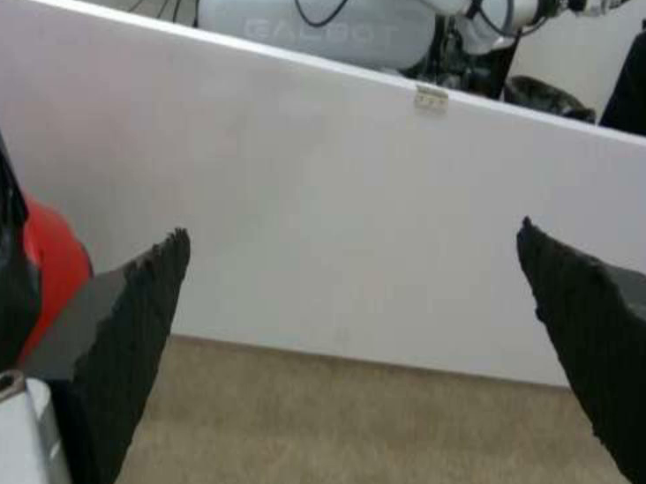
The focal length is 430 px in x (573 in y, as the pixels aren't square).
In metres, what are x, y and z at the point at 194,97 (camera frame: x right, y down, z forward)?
(-0.170, -0.144, 0.569)

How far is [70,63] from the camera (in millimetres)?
547

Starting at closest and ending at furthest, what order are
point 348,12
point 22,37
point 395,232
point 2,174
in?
1. point 2,174
2. point 22,37
3. point 395,232
4. point 348,12

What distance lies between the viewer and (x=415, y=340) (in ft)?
2.538

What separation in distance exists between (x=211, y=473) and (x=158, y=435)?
0.097m

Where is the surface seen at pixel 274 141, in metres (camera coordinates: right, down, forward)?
(-0.067, -0.105, 0.599)

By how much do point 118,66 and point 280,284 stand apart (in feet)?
1.092

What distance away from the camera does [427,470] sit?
70.5cm

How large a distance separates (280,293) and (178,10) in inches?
62.73

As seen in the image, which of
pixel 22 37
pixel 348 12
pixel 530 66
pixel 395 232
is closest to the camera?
pixel 22 37

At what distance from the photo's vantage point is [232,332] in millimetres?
753

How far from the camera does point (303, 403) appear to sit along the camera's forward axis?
74.5 centimetres

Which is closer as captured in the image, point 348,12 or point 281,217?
point 281,217

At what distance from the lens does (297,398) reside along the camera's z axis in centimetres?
74.8

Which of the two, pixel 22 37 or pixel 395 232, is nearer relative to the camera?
pixel 22 37

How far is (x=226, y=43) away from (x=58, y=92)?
0.230 m

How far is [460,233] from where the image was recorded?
2.214 feet

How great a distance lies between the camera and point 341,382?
2.595ft

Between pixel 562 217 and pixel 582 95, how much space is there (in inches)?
38.23

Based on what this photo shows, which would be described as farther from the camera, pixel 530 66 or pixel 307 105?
pixel 530 66

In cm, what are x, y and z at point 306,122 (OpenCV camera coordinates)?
(-2.3, -12.3, 58.8)

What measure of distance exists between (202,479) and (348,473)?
22.2 cm

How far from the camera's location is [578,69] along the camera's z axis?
4.776 feet
